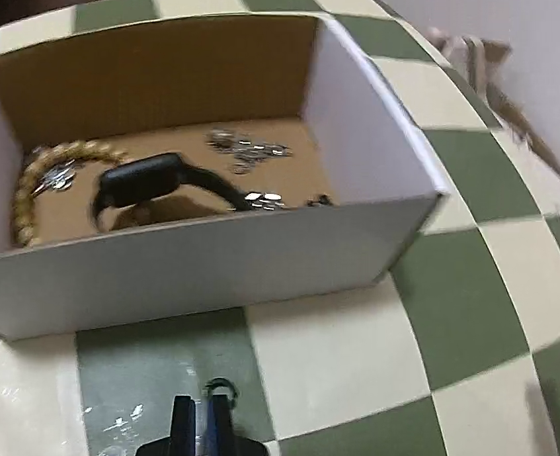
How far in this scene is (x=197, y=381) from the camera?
14.5cm

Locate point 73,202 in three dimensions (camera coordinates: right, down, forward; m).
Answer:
(-0.098, -0.015, 0.177)

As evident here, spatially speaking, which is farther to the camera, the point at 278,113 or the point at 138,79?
the point at 278,113

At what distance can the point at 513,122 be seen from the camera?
0.740 meters

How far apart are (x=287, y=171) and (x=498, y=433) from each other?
16.6cm

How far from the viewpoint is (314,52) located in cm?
19.8

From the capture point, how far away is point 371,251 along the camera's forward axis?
0.150 meters

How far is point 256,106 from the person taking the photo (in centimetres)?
21.9

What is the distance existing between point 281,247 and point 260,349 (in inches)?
1.99

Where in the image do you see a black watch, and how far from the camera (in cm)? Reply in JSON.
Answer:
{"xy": [149, 182], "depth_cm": 15.3}

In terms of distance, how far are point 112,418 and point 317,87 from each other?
185 millimetres

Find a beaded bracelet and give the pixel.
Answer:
(25, 209)

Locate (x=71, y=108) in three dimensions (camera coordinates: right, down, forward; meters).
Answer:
(-0.101, -0.065, 0.180)

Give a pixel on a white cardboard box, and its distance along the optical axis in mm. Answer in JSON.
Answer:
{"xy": [166, 282], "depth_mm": 129}

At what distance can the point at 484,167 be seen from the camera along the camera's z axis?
9.76 inches

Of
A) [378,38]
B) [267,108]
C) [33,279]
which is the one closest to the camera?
[33,279]

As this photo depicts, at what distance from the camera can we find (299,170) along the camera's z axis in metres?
0.210

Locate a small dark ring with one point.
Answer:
[222,383]

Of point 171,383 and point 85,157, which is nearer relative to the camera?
point 171,383

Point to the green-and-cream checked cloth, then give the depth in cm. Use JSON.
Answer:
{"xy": [324, 355], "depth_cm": 16.0}

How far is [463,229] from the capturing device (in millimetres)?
213

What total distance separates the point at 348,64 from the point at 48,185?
154 mm
